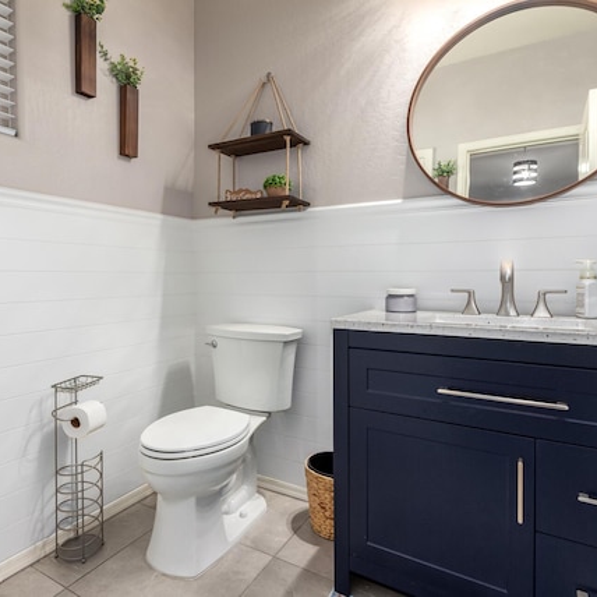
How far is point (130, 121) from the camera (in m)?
1.95
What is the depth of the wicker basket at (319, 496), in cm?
176.0
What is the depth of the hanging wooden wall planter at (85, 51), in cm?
173.0
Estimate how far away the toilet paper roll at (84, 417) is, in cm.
159.2
